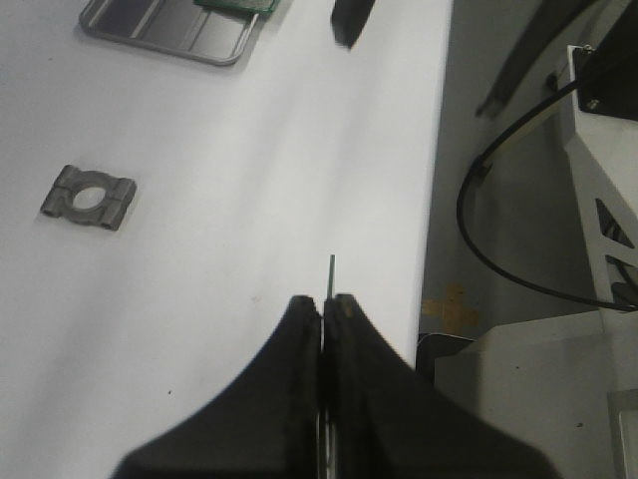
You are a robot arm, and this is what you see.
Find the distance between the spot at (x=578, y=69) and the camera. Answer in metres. 0.464m
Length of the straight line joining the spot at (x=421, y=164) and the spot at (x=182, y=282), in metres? 0.207m
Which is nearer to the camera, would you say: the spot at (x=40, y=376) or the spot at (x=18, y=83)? the spot at (x=40, y=376)
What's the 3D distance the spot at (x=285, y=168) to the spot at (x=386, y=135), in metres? 0.092m
